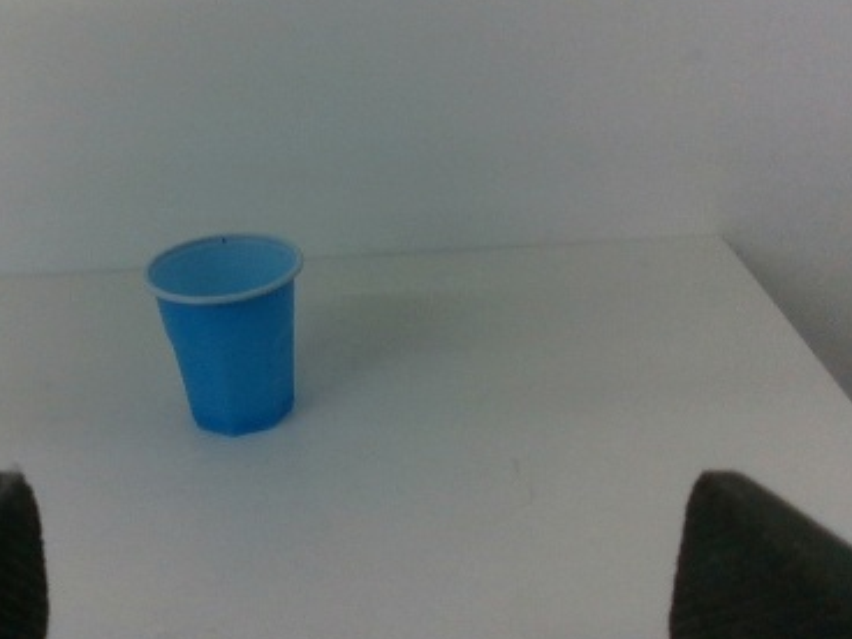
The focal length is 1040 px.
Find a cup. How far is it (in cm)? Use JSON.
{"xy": [230, 392], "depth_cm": 46.9}
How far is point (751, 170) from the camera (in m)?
0.63
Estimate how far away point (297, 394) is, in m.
0.52
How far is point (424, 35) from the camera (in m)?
0.60
